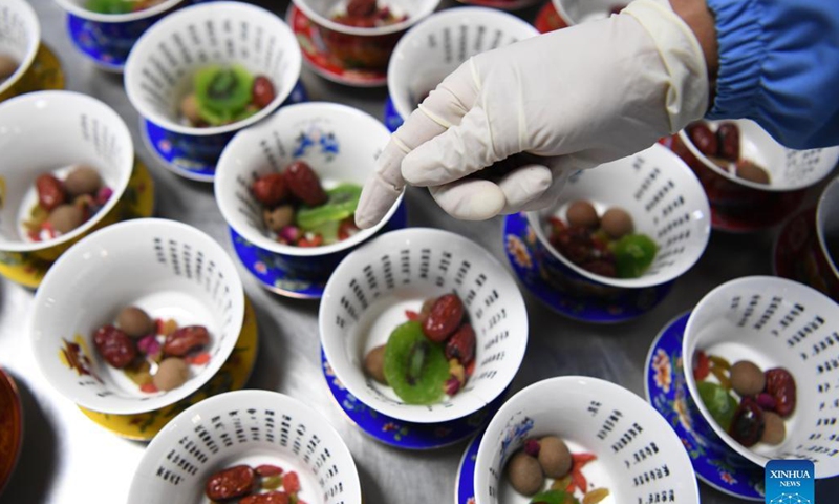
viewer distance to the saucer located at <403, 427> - 0.417 m
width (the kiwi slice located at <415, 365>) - 0.044 m
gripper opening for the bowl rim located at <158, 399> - 0.106 m
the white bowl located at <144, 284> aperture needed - 0.114 m
